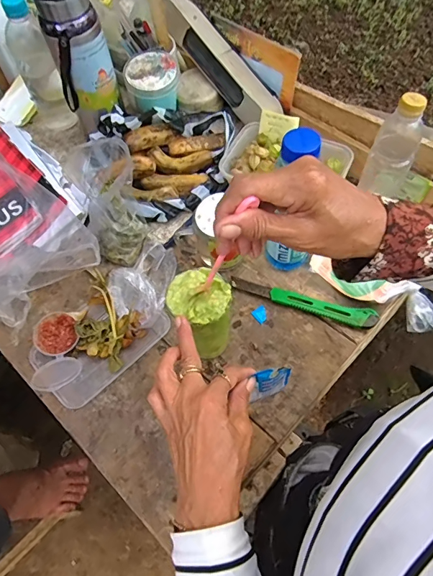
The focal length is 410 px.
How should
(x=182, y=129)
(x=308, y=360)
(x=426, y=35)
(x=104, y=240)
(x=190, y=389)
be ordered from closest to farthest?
(x=190, y=389)
(x=308, y=360)
(x=104, y=240)
(x=182, y=129)
(x=426, y=35)

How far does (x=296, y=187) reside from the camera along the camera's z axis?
256mm

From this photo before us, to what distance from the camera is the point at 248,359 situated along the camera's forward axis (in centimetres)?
52.5

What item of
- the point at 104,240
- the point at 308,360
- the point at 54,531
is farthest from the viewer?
the point at 54,531

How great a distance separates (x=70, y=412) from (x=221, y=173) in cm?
38.5

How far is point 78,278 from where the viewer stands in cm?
61.6

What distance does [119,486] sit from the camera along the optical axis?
0.456 metres

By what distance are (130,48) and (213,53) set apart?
13.3 cm

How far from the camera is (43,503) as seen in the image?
78.8cm

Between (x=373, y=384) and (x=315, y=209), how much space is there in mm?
1194

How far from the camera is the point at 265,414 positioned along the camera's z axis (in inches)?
19.26

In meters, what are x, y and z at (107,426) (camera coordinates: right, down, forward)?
(-0.133, 0.168, 0.493)

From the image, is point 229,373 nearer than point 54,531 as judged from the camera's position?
Yes

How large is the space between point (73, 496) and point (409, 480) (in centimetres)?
82.3

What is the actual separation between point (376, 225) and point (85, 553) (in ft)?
4.334

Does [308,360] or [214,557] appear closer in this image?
[214,557]

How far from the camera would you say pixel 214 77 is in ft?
2.187

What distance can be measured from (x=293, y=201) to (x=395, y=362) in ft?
4.010

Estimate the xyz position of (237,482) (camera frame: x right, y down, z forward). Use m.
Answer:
(0.017, 0.155, 0.322)

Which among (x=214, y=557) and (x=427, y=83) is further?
(x=427, y=83)

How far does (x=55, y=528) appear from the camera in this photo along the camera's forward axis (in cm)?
118.4

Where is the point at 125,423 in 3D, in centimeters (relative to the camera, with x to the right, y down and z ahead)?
(-11.1, 16.5, 49.4)

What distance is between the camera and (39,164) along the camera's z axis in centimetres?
67.0
